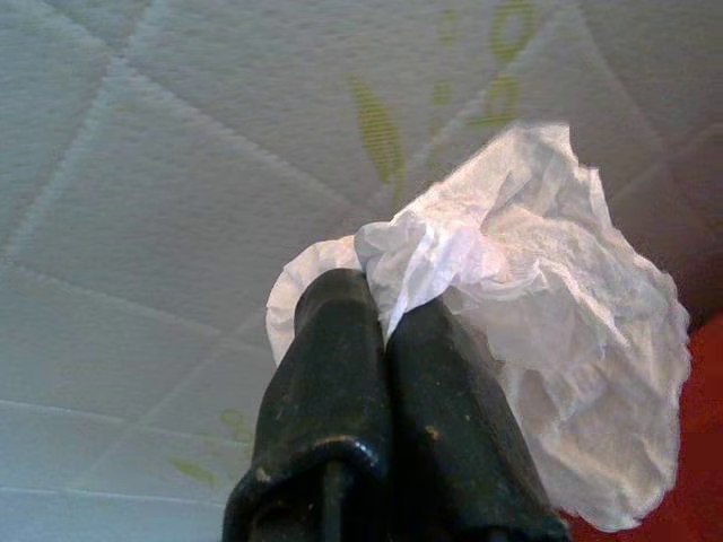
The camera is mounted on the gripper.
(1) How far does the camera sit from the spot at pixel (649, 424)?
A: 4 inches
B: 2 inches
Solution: A
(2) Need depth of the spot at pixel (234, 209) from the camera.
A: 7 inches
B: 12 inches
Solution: A
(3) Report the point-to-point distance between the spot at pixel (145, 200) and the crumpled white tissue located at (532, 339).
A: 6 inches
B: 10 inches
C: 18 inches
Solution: A
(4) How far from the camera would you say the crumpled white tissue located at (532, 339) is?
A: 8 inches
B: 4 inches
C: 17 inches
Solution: B
